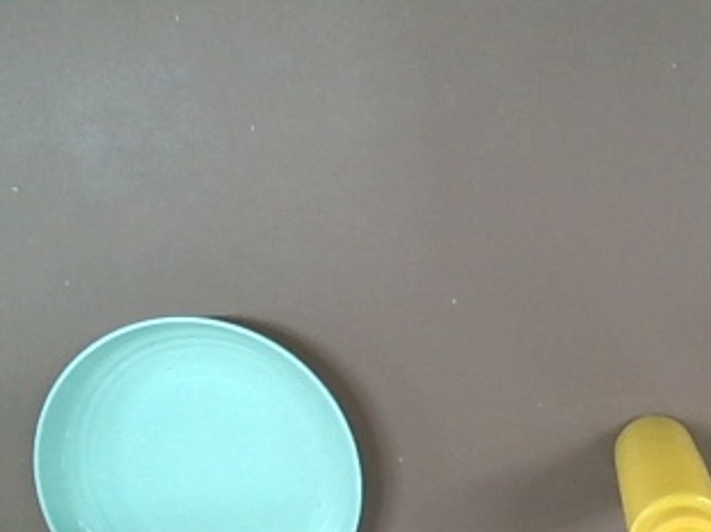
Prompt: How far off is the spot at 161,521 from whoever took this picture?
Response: 0.561 meters from the camera.

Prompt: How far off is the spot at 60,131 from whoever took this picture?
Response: 0.553 meters from the camera.

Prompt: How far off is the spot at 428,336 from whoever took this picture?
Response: 0.520 meters from the camera.

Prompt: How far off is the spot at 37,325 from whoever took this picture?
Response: 0.571 meters from the camera.

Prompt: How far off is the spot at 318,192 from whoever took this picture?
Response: 0.524 meters from the camera.

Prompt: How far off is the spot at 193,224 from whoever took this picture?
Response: 0.542 meters from the camera.

